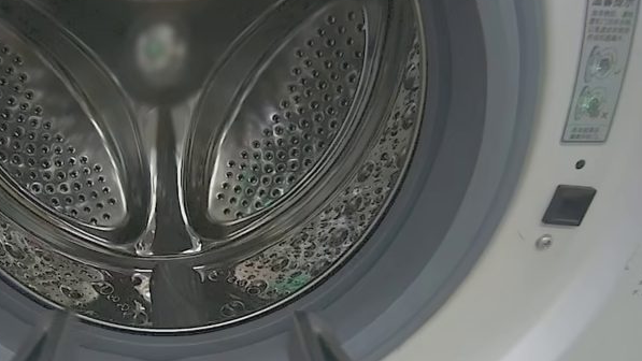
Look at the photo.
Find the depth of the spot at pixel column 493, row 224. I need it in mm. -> About 299 millimeters.
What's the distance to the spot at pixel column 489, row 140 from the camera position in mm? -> About 276 millimeters.
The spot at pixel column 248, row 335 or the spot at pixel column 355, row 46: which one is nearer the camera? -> The spot at pixel column 248, row 335.
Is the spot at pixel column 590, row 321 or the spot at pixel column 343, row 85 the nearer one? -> The spot at pixel column 590, row 321.
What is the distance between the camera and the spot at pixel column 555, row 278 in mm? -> About 321 millimeters.
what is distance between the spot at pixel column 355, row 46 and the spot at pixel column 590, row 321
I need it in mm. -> About 376 millimeters.
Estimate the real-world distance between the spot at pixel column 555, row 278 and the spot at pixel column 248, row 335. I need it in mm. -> About 172 millimeters.
